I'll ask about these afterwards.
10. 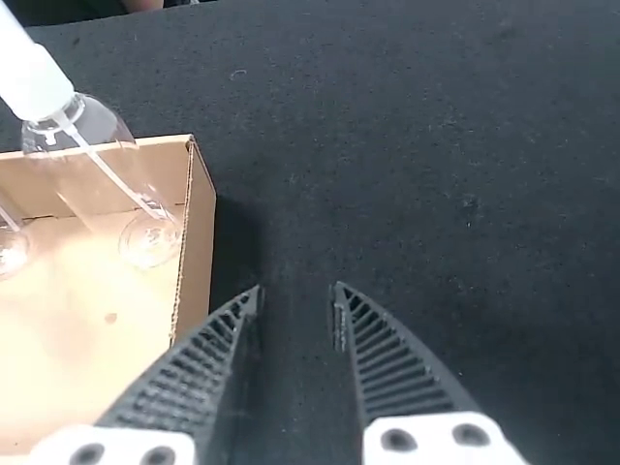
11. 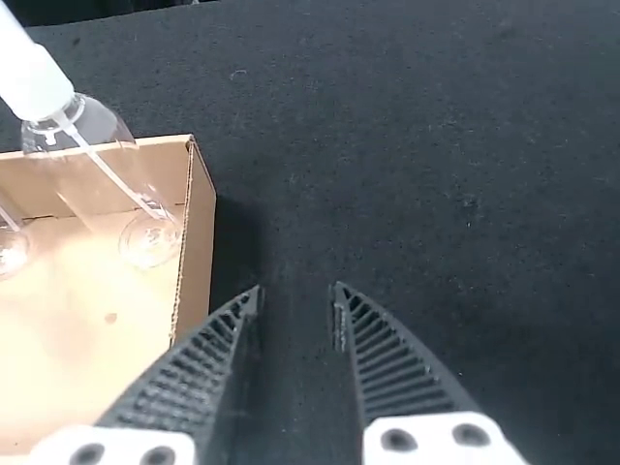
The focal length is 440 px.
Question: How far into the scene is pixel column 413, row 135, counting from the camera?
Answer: 11.6 in

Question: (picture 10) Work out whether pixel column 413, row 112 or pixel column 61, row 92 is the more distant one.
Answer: Pixel column 413, row 112

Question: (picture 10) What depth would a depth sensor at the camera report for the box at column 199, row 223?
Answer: 9.5 in

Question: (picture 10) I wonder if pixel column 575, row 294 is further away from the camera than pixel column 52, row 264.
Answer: No

